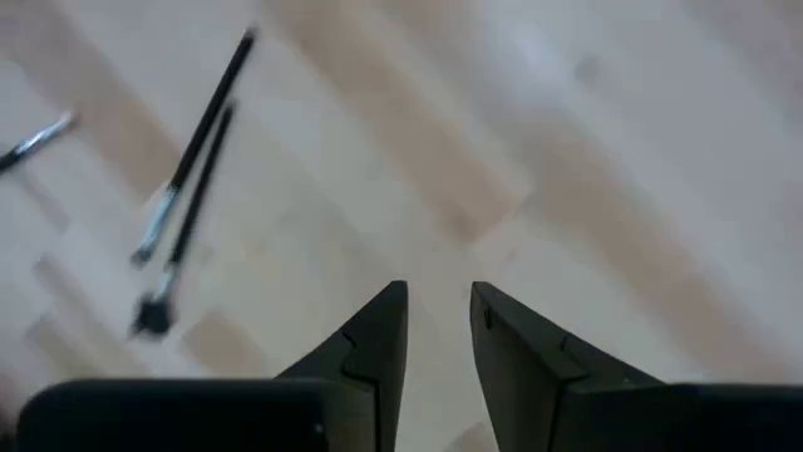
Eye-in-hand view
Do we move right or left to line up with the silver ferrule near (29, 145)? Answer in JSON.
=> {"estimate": "left"}
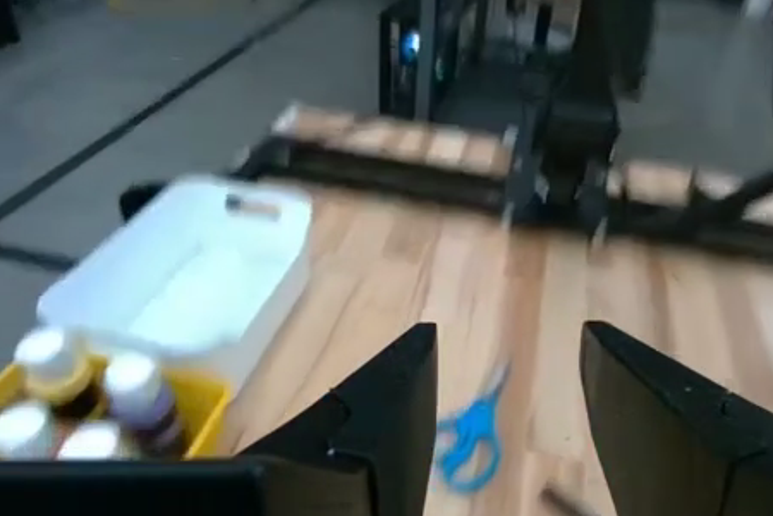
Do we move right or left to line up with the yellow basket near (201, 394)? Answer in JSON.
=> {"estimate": "left"}
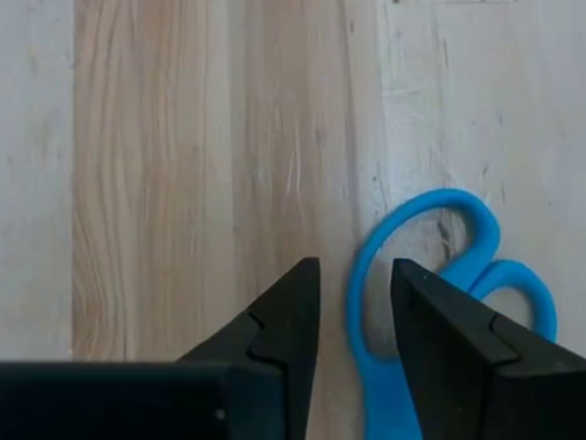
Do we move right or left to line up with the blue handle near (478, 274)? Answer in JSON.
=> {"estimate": "right"}
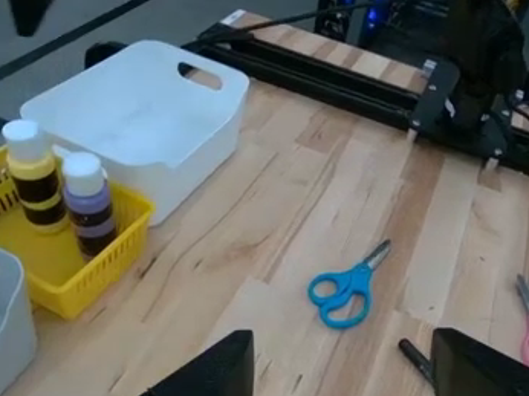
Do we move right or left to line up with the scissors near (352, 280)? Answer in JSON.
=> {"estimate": "right"}
